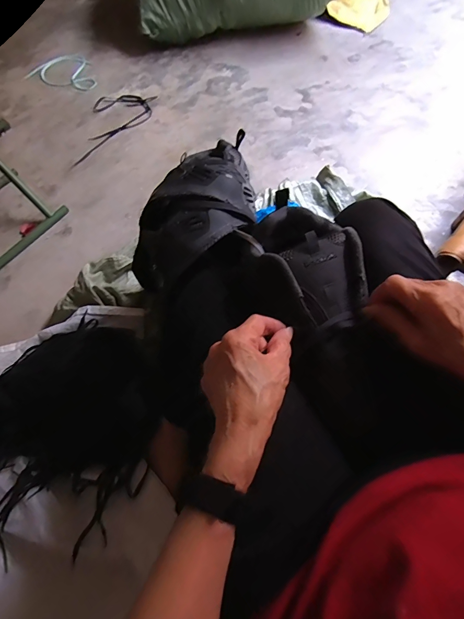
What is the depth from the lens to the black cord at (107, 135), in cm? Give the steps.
Opposite edges: (73, 165), (151, 115)
Actual size across the line of sight ~ 31.7 cm
Size in the image = sqrt((151 - 73)**2 + (165 - 115)**2) = 93 px
Focal length ~ 350 px
Depth = focal length * actual size / size in the image = 350 * 31.7 / 93 = 119.3 cm
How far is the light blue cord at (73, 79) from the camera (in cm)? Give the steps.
Opposite edges: (28, 73), (96, 84)
Actual size across the line of sight ~ 25.7 cm
Size in the image = sqrt((96 - 28)**2 + (84 - 73)**2) = 69 px
Depth = focal length * actual size / size in the image = 350 * 25.7 / 69 = 130.4 cm
